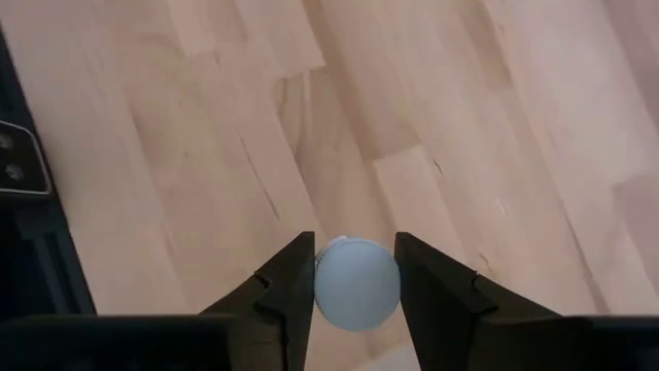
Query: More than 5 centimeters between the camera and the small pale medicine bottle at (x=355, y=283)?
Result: Yep
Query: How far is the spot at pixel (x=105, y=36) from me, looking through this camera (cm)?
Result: Close to 22.9 centimeters.
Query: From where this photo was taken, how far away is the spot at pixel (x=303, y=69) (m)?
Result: That's 0.245 meters.
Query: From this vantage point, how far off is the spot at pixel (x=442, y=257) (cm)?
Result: Maybe 8.5 centimeters.
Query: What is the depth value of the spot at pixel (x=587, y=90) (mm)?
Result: 278 millimeters or so.
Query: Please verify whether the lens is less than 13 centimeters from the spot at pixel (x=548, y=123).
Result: Nope
